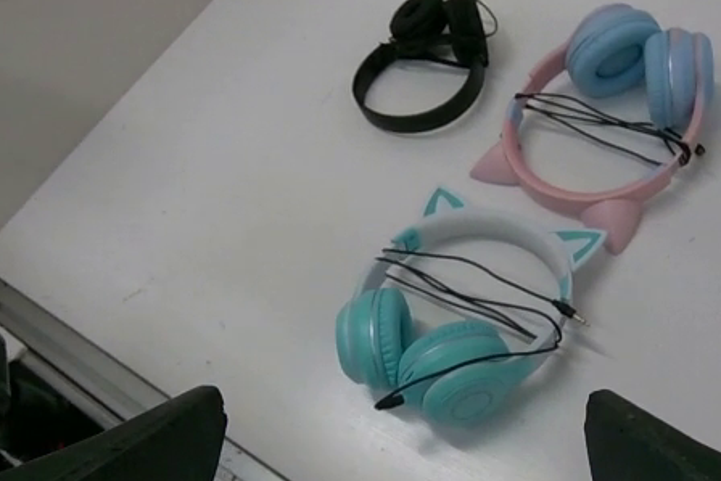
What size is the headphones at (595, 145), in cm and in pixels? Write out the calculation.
Actual size ≈ 17.8 cm
Edge pixels: (558, 211), (661, 31)
Size in pixels = √((661 - 558)² + (211 - 31)²) = 207 px
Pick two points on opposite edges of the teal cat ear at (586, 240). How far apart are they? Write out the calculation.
Actual size ≈ 3.2 cm
Edge pixels: (569, 249), (603, 232)
Size in pixels = √((603 - 569)² + (249 - 232)²) = 38 px
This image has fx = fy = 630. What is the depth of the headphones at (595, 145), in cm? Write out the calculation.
Depth = focal length · actual size / size in pixels = 630 · 17.8 / 207 = 54.2 cm
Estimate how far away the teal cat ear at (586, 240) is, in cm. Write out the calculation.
Depth = focal length · actual size / size in pixels = 630 · 3.2 / 38 = 53.1 cm
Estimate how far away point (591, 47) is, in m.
0.571
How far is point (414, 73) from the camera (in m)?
0.713
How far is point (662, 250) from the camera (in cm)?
53.2
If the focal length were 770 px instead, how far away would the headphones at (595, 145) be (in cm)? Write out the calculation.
Depth = focal length · actual size / size in pixels = 770 · 17.8 / 207 = 66.2 cm
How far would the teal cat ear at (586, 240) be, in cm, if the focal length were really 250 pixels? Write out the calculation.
Depth = focal length · actual size / size in pixels = 250 · 3.2 / 38 = 21.1 cm
